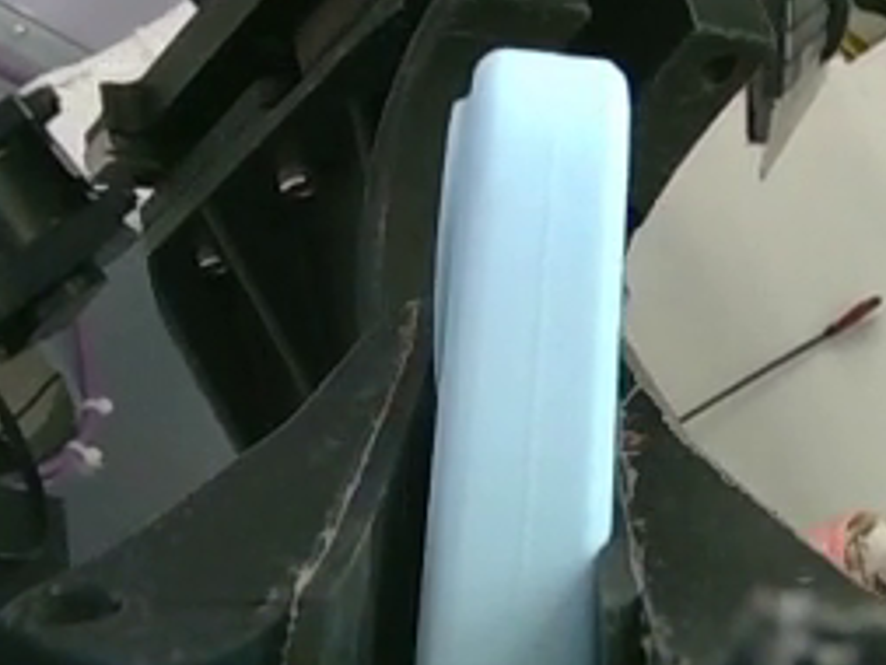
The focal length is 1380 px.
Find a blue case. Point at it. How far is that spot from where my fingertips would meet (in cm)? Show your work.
Where the fingertips would meet: at (517, 346), depth ≈ 14.9 cm
Blue case: at (506, 278), depth ≈ 9.8 cm
Ahead = object depth - fingertip depth = 9.8 - 14.9 = -5.1 cm
Right of the fingertips ≈ 0.1 cm
Down from the fingertips ≈ -1.1 cm
Total distance = √(ahead² + right² + down²) = √((-5.1)² + 0.1² + (-1.1)²) = 5.2 cm
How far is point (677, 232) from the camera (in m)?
2.819
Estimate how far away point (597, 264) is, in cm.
10.0
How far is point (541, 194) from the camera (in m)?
0.102
